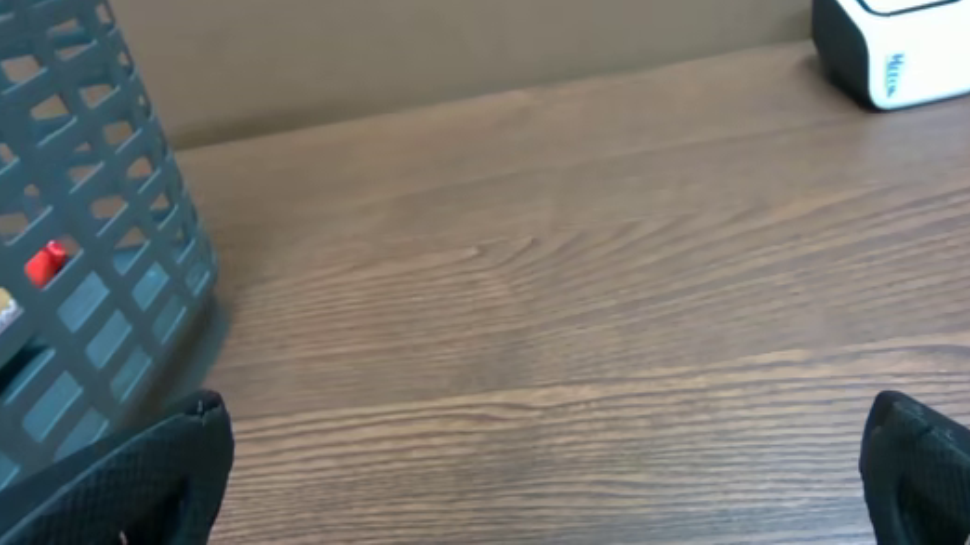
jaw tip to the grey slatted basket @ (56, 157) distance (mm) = 257
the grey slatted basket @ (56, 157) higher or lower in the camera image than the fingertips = higher
